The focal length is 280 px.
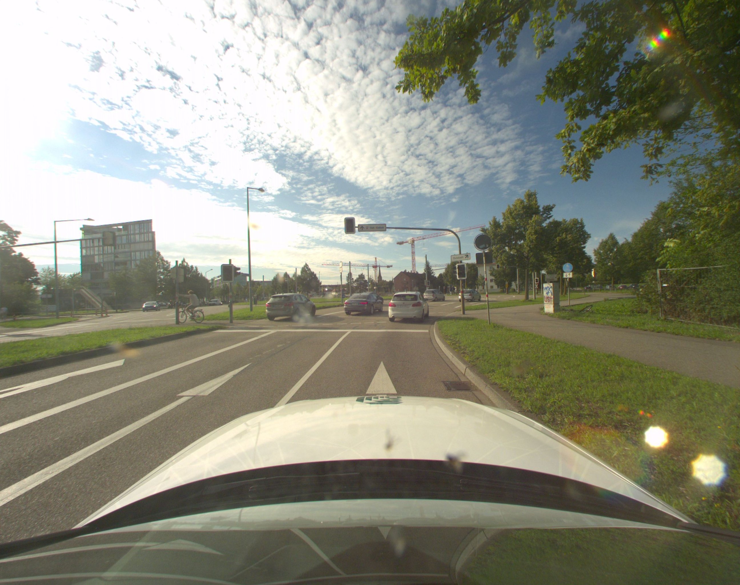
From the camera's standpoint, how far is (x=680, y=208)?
5.53 metres

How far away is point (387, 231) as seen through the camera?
1750cm

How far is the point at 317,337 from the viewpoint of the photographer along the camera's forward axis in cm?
955

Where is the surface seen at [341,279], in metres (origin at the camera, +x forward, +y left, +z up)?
(32.47, 3.96, 1.35)

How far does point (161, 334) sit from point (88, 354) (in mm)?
2924

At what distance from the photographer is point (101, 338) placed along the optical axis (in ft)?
31.9

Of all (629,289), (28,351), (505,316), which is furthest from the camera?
(505,316)

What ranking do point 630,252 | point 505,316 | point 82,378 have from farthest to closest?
point 630,252 > point 505,316 > point 82,378

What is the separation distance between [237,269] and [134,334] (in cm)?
586

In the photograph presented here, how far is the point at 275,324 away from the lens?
14038 millimetres

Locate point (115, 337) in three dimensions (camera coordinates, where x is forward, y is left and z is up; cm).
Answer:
(993, 933, -165)

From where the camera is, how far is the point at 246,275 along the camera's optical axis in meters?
20.3

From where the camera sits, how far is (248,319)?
17314 mm

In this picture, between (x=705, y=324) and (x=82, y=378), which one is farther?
(x=705, y=324)

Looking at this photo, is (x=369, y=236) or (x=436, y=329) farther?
(x=369, y=236)

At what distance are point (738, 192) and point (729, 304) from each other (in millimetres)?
3109

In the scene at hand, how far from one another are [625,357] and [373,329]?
25.5ft

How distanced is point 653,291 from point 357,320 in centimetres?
1265

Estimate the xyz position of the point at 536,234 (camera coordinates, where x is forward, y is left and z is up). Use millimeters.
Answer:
(22472, -13074, 4503)

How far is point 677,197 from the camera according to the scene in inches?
214

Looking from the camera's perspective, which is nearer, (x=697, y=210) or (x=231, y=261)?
(x=697, y=210)

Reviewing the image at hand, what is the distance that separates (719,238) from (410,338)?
9.31 m

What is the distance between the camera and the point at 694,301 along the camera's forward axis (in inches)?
358
